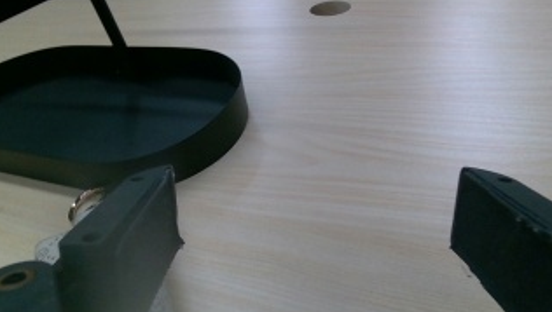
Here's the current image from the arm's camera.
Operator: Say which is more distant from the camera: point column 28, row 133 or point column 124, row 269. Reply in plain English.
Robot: Looks like point column 28, row 133.
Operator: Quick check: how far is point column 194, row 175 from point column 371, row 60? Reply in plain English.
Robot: They're about 0.190 m apart.
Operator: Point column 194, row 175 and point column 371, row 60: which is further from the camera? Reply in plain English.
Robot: Point column 371, row 60 is the farther one.
